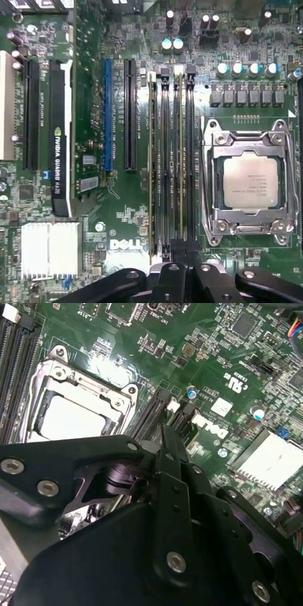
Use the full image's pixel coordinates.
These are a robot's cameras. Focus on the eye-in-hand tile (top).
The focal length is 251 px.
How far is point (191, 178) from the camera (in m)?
0.204
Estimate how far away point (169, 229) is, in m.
0.201
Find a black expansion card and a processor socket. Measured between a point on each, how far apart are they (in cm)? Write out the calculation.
Black expansion card: pixel (60, 127), depth ≈ 13.7 cm
Processor socket: pixel (250, 180), depth ≈ 19.8 cm
Offset in the image plane ≈ 12.9 cm
Depth offset = 19.8 - 13.7 = 6.1 cm
Distance = sqrt(offset in the image plane^2 + depth offset^2) = sqrt(12.9^2 + 6.1^2) = 14.3 cm
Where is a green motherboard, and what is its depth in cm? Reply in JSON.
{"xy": [125, 214], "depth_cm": 20.4}
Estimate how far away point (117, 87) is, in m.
0.208
